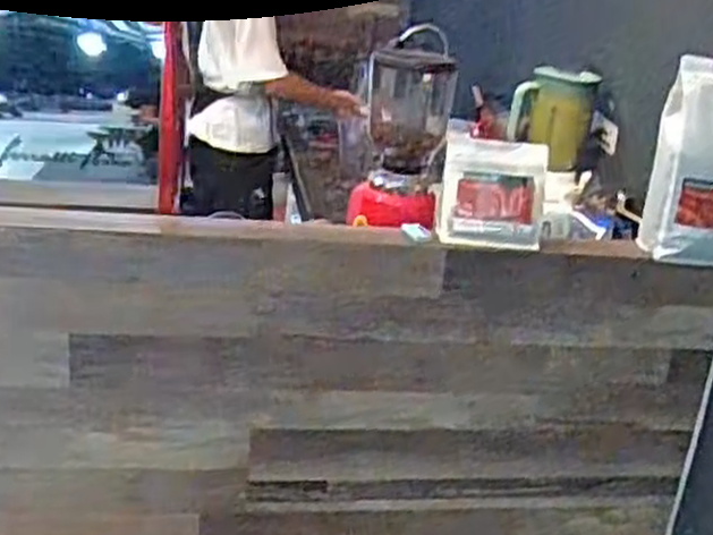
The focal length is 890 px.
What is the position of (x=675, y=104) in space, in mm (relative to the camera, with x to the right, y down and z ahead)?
(480, -245, 1321)

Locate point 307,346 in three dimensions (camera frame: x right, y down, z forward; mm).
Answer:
(-76, 123, 1398)

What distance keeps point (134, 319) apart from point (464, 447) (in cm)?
57.7

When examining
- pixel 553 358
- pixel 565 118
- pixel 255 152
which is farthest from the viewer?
pixel 255 152

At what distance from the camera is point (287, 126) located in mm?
2831

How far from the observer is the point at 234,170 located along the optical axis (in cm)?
281.0

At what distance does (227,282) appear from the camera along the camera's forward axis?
1.348 m

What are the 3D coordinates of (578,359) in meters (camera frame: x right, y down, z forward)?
(0.363, 0.151, 1.440)

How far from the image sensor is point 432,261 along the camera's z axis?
1355 mm

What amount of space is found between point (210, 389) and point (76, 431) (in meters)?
0.203

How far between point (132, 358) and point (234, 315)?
6.43 inches

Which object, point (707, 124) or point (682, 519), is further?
point (682, 519)

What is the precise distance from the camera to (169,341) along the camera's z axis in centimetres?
135.8

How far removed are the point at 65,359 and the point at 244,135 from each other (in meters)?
1.539

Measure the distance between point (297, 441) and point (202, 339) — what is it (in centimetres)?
22.9

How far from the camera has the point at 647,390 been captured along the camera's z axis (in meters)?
1.469

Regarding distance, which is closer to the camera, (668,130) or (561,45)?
(668,130)

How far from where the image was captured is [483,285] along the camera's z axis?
1382 millimetres

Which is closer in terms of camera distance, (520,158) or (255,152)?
(520,158)

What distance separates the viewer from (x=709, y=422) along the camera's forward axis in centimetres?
145.7

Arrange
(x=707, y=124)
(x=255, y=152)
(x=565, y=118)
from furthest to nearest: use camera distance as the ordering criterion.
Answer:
(x=255, y=152) → (x=565, y=118) → (x=707, y=124)

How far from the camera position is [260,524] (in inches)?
57.09

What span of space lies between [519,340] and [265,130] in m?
1.576
